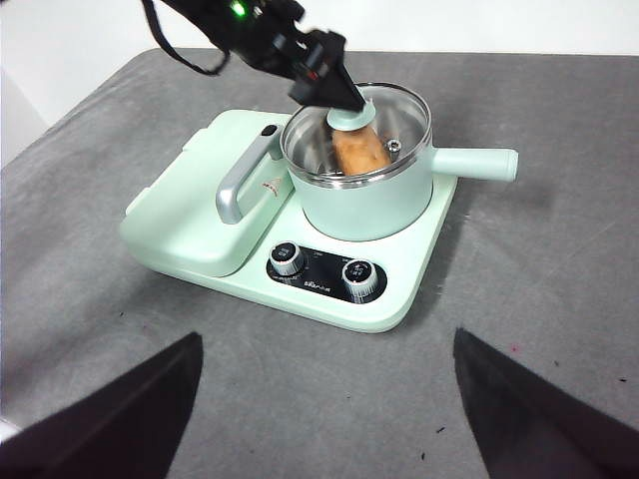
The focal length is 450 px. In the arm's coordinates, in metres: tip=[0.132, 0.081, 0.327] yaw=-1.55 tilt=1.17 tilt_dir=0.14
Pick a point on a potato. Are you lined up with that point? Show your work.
Potato: at (359, 151)
Going straight down, the gripper lands: below the image
Error right in the image ≈ -0.008 m
Error up in the image ≈ 0.313 m
Image right, in the arm's axes = (cos(yaw), sin(yaw)) = (cos(-1.55), sin(-1.55)) = (0.021, -1.000)
Image up, in the arm's axes = (-sin(yaw), cos(yaw)) = (1.000, 0.021)
Move = error right × image right + error up × image up = -0.008 × (0.021, -1.000) + 0.313 × (1.000, 0.021) = (0.313, 0.015) m
New position = tip + move = (0.132, 0.081) + (0.313, 0.015) = (0.445, 0.096) m
Length of the move = √(0.313² + 0.015²) = 0.313 m
Lined up (within 0.02 m)? 0.313 ≥ 0.02, so no
